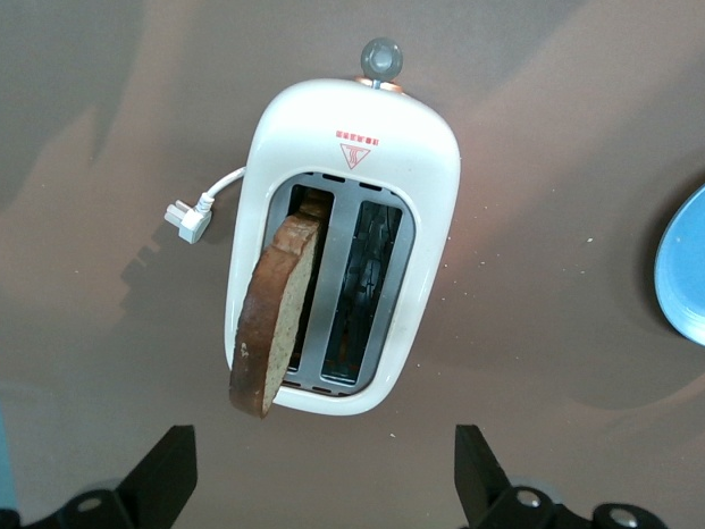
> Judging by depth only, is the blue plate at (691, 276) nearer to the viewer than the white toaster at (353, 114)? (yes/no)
no
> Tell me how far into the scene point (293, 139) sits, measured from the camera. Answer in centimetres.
It's roughly 24.4 centimetres from the lens.
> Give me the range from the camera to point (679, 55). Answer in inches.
Depth: 14.3 inches.
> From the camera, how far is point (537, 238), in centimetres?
It's roughly 42.4 centimetres from the lens.
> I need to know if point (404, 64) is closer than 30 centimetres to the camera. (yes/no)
no
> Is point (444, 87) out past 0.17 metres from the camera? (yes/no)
yes
